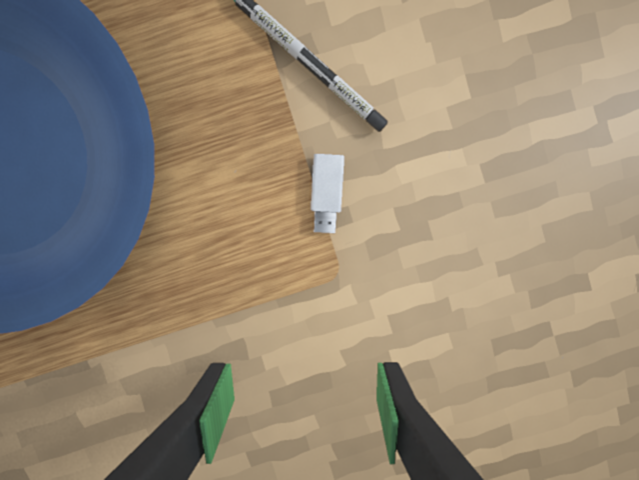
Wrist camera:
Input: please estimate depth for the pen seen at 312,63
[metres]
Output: 0.164
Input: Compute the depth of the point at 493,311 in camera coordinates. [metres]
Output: 0.195
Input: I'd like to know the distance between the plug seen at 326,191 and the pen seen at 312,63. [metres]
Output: 0.067
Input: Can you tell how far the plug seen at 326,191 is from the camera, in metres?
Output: 0.172
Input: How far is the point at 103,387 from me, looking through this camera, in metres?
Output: 0.192
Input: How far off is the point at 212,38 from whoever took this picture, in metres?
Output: 0.168
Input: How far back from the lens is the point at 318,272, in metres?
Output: 0.185
